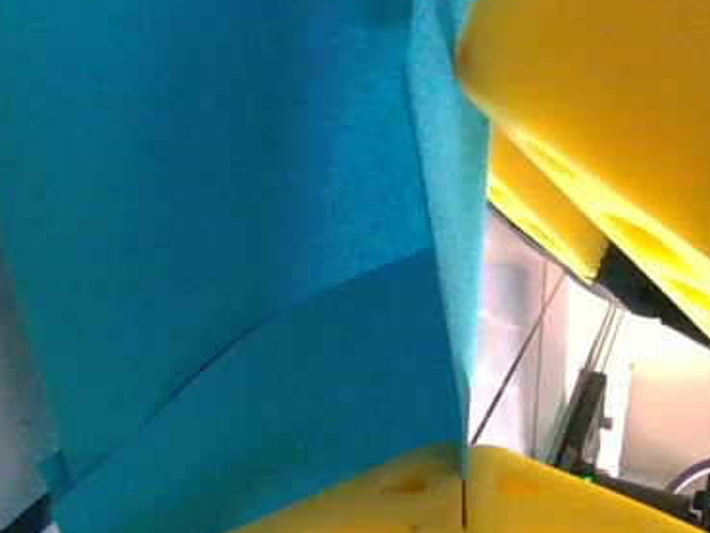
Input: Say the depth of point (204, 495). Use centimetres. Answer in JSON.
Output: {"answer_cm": 9.1}
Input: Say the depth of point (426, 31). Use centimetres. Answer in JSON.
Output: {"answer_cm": 7.3}
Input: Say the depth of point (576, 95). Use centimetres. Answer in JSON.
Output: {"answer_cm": 7.0}
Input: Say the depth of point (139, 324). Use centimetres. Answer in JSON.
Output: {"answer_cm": 8.1}
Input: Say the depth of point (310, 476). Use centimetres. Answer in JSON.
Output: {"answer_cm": 9.3}
